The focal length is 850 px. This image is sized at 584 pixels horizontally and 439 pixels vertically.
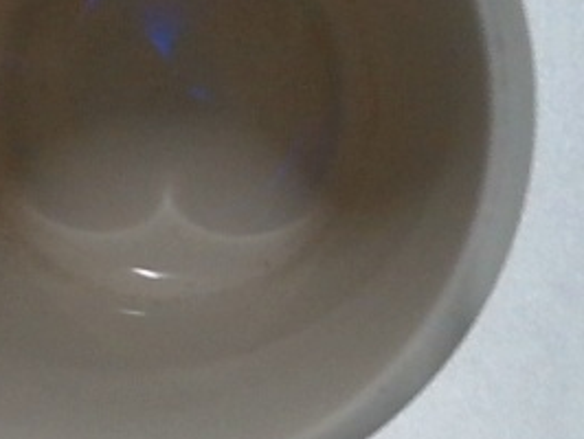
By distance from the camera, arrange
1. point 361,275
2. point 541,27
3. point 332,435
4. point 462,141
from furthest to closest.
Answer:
1. point 541,27
2. point 462,141
3. point 361,275
4. point 332,435

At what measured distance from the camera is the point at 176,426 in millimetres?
116

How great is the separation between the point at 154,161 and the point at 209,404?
0.07m

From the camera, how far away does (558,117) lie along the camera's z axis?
0.24 metres

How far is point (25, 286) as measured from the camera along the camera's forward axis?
149 mm

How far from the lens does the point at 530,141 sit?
0.640 ft

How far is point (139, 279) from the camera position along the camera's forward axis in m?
0.17

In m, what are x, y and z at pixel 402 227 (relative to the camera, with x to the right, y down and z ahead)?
(0.019, 0.001, 0.154)

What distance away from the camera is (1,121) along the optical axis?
0.17 metres

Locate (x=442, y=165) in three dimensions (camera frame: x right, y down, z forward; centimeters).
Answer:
(2.7, -1.0, 15.5)

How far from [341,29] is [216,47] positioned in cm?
2.6

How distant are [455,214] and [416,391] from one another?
4.6cm

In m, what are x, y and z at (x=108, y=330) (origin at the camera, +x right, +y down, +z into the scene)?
(-0.032, 0.019, 0.148)

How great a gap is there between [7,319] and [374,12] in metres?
0.09

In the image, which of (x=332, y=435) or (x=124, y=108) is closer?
(x=332, y=435)

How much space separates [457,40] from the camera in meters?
0.18

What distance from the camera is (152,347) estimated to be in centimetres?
14.5

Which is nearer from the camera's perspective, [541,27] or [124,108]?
[124,108]

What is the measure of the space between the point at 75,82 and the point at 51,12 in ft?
0.05

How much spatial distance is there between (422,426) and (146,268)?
114 mm

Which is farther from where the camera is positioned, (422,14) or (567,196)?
(567,196)

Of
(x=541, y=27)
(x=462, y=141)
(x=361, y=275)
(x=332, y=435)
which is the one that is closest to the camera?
(x=332, y=435)

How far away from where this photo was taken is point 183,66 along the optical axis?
0.577 feet
